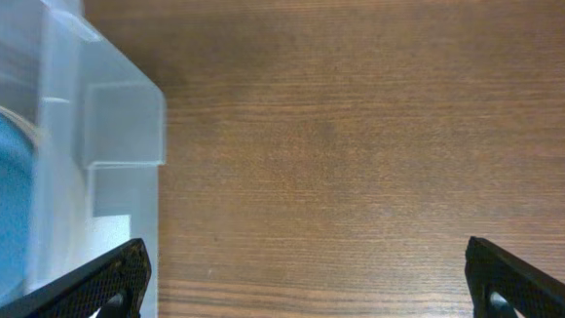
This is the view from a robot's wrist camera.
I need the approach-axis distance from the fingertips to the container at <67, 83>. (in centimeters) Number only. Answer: 7.6
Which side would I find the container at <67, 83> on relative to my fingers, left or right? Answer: left
